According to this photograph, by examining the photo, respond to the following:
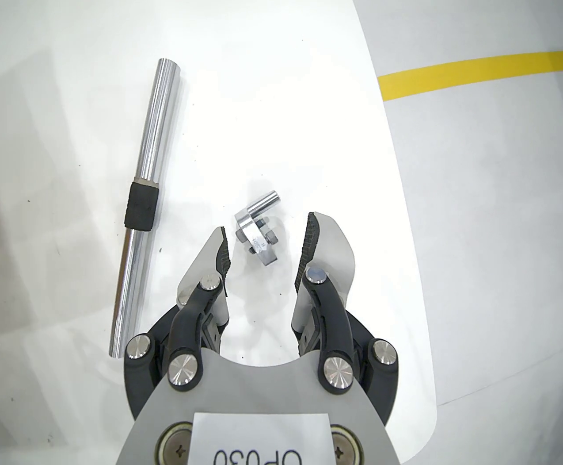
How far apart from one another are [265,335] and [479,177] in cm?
118.8

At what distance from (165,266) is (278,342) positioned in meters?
0.11

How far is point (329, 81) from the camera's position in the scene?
0.516ft

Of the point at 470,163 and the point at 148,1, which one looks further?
the point at 470,163

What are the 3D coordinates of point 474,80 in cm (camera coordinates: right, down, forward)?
(86.9, -67.7, 87.2)

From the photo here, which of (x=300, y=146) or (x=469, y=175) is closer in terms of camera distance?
(x=300, y=146)

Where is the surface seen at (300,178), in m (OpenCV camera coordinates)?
(0.012, -0.041, 0.162)

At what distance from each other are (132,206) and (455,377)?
1339 millimetres

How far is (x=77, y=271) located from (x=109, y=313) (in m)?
0.04

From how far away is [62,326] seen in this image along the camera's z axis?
6.23 inches

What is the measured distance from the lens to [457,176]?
89.3 centimetres

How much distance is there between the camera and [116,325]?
0.491 feet

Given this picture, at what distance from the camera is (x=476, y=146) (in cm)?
89.3

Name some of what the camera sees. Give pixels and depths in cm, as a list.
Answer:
- small metal fitting (257,237): 13.0 cm
- table (286,109): 15.7 cm

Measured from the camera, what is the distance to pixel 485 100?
0.89m

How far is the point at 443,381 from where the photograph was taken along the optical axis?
2.982ft

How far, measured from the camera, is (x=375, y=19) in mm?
800
